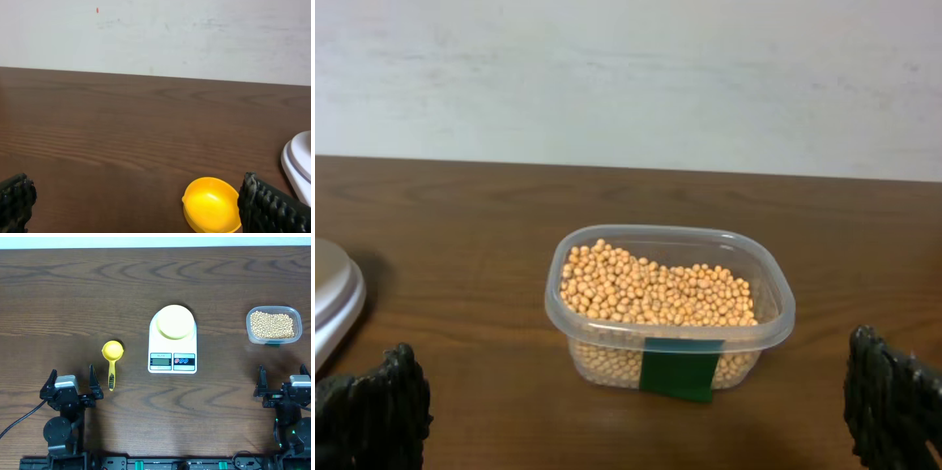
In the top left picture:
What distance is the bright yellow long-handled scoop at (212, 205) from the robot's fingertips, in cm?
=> 21.2 cm
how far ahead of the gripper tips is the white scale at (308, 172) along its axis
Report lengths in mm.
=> 139 mm
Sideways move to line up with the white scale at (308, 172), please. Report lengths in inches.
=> right 8.3 in
